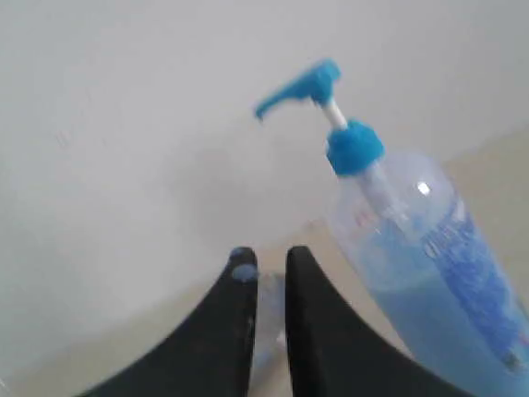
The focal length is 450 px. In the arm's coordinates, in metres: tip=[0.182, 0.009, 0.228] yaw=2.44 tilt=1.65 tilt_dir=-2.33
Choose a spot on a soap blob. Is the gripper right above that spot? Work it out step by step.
Soap blob: at (245, 273)
Where the gripper would land: below the image
Gap right in the image ~ 0.000 m
Gap up in the image ~ -0.014 m (measured in the arm's xy plane; from this camera angle, the point appears above the landing spot)
Image right, in the arm's axes = (cos(yaw), sin(yaw)) = (cos(2.44), sin(2.44)) = (-0.764, 0.645)
Image up, in the arm's axes = (-sin(yaw), cos(yaw)) = (-0.645, -0.764)
Move = gap right * image right + gap up * image up = 0.000 * (-0.764, 0.645) + (-0.014) * (-0.645, -0.764) = (0.009, 0.011) m
Target = tip + move = (0.182, 0.009) + (0.009, 0.011) = (0.191, 0.020) m
Distance to move = sqrt(0.009**2 + 0.011**2) = 0.014 m
Lined up (within 0.02 m)? 0.014 < 0.02, so yes
